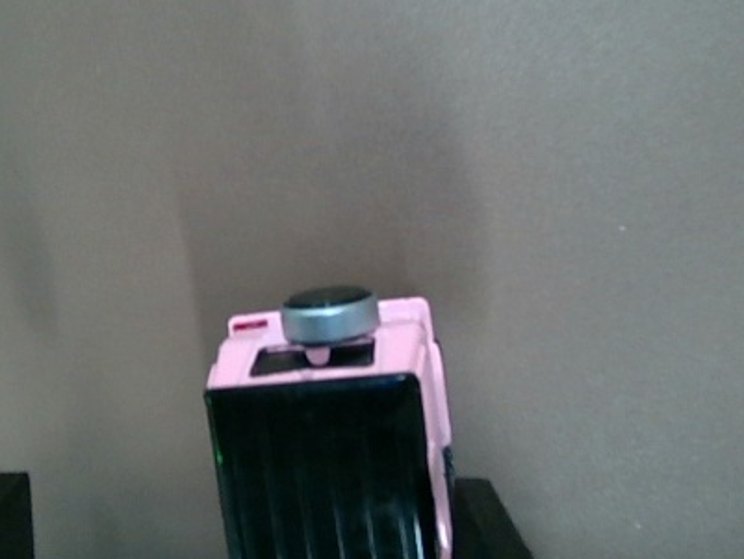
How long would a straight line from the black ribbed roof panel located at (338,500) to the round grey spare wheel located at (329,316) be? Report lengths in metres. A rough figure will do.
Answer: 0.04 m
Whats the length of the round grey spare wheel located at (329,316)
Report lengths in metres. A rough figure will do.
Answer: 0.02 m
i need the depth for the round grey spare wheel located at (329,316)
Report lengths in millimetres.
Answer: 145 mm
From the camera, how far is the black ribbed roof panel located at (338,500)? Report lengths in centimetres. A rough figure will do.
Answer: 14 cm
